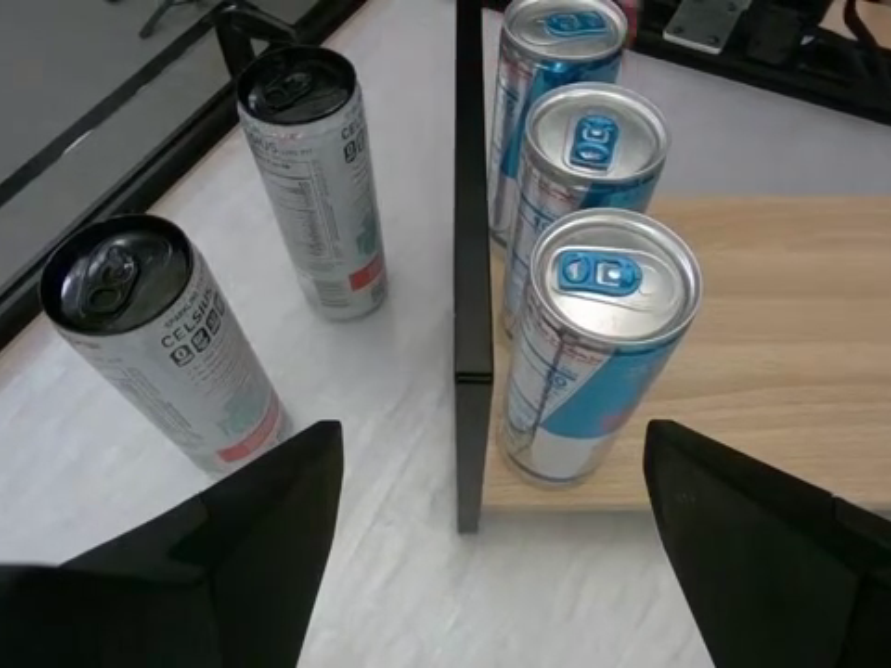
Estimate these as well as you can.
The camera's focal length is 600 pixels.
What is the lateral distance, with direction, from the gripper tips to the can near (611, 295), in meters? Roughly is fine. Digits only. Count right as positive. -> 0.04
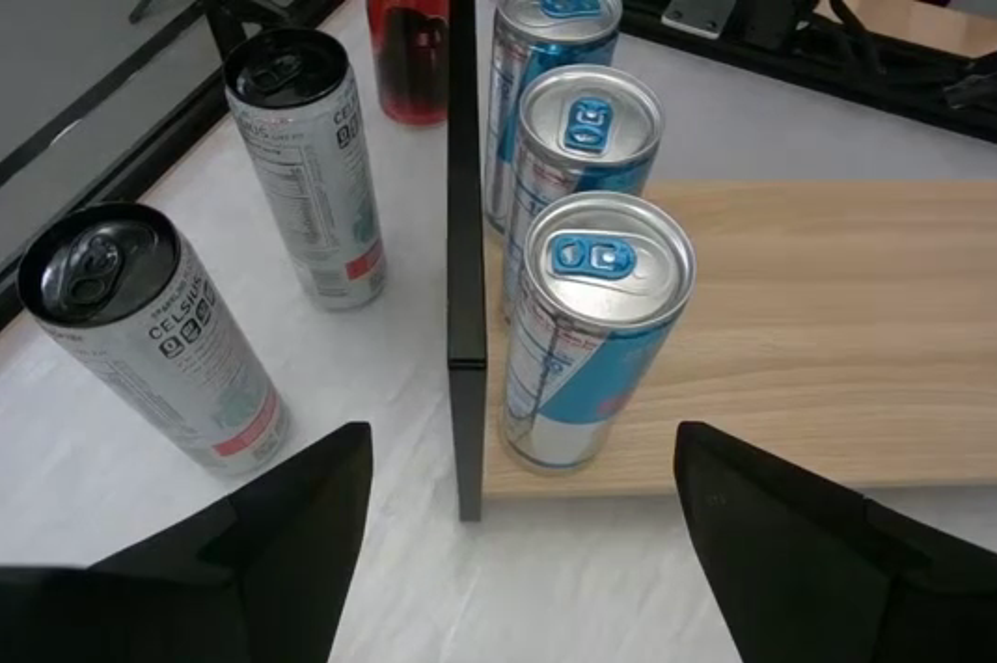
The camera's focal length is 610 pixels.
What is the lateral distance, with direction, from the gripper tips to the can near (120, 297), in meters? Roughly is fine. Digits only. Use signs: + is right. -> -0.13
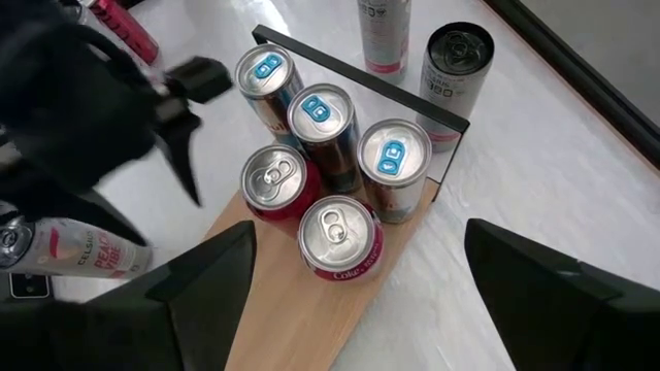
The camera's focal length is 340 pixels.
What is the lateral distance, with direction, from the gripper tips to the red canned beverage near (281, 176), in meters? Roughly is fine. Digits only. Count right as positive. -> -0.05
